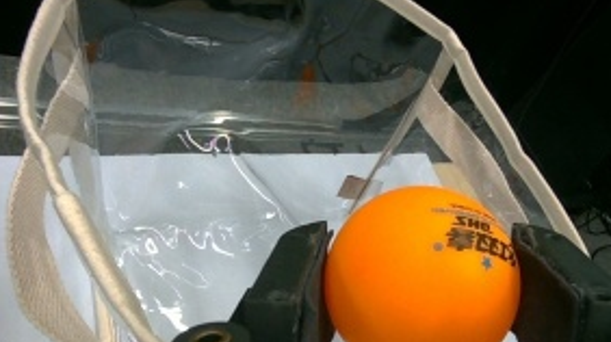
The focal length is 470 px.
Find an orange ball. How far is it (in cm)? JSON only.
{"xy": [421, 271], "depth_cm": 8.3}
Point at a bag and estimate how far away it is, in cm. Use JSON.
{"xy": [239, 100], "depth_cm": 33.3}
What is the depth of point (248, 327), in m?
0.07
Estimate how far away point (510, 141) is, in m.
0.26
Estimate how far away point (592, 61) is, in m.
1.29
